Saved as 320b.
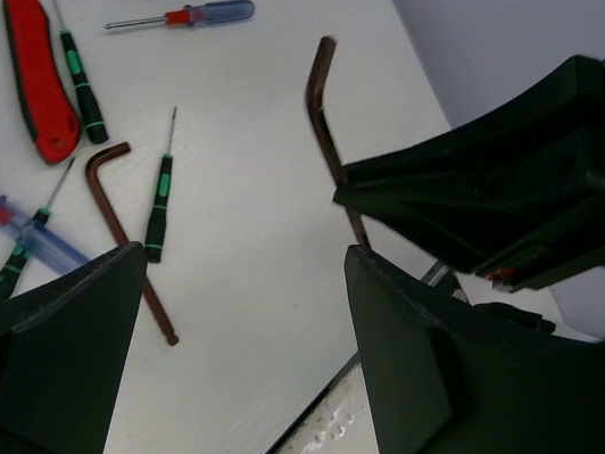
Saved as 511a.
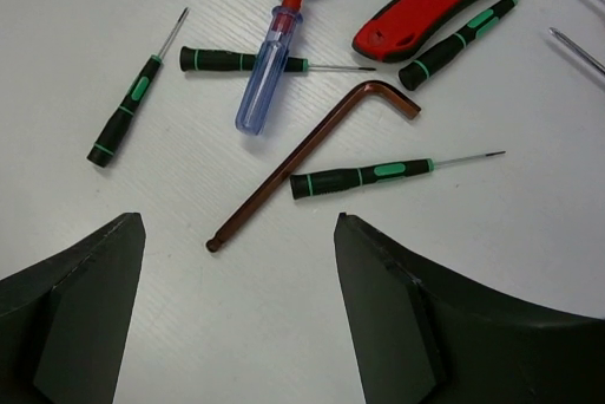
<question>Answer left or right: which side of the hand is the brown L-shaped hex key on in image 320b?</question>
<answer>Left.</answer>
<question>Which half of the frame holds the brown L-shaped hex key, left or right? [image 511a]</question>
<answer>Right.</answer>
